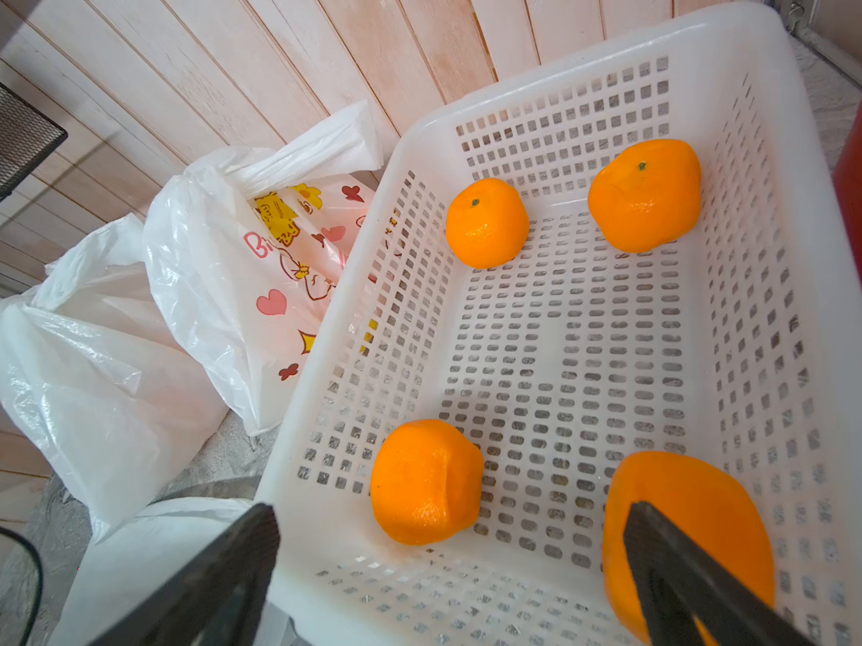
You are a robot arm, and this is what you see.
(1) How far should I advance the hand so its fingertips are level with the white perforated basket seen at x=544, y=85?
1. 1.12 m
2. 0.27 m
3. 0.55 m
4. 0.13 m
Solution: 2. 0.27 m
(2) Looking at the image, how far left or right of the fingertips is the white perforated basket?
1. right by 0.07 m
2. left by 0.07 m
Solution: 1. right by 0.07 m
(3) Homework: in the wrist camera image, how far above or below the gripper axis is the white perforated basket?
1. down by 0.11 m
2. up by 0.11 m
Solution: 2. up by 0.11 m
